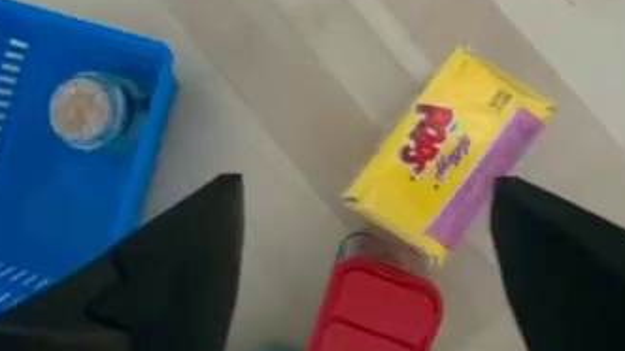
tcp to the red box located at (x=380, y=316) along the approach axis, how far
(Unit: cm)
10.8cm

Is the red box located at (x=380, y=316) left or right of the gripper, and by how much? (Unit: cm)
Right 1.5cm

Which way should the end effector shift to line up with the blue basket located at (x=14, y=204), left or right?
Left

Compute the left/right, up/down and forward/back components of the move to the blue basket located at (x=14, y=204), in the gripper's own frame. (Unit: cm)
Left 18.4cm, down 12.4cm and forward 21.0cm

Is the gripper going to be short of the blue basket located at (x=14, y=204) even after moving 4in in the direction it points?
Yep

